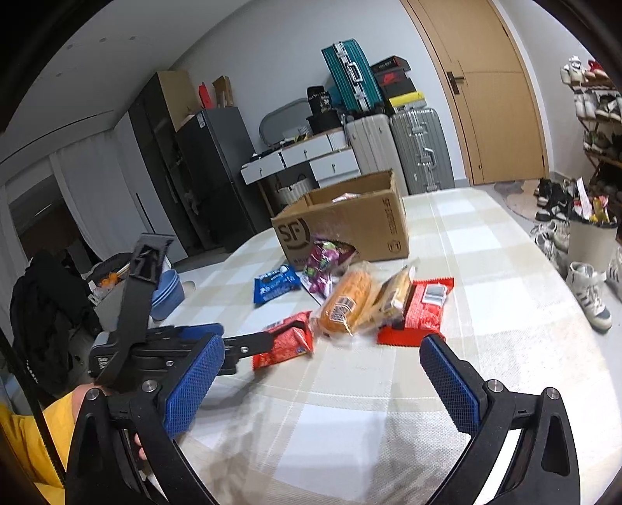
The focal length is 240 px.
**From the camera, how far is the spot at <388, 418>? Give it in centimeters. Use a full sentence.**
Along the camera's viewing axis, the spot at <388, 418> is 16.5cm out.

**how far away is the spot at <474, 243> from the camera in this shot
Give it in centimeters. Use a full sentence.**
The camera is separated from the spot at <474, 243> by 32.6cm.

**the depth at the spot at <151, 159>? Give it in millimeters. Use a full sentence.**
In this image, the depth of the spot at <151, 159> is roughly 2308mm.

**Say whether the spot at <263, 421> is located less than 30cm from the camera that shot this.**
Yes.

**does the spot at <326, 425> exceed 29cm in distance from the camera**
No.

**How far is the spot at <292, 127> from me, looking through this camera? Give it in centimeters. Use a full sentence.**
From the lens, the spot at <292, 127> is about 205.1cm away.

